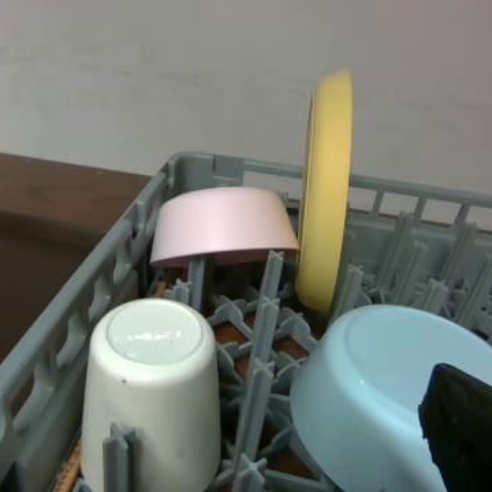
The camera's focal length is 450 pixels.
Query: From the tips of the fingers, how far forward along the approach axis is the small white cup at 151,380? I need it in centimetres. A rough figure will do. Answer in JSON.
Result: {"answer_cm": 7}
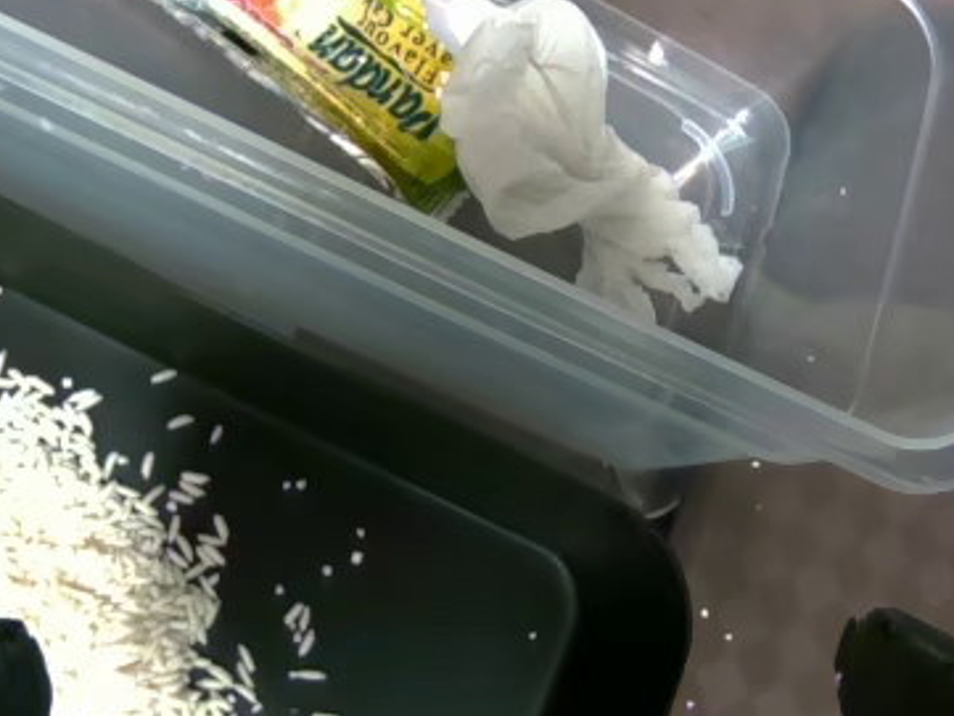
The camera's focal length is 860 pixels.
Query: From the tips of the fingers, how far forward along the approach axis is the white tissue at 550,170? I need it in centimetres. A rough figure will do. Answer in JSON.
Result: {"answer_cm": 12}
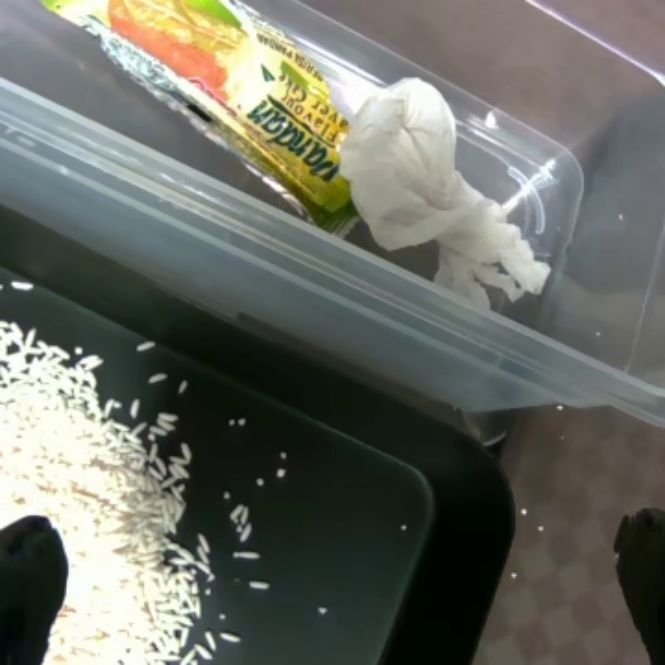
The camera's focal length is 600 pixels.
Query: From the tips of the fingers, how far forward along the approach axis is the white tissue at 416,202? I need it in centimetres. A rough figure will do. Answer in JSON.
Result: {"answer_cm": 12}
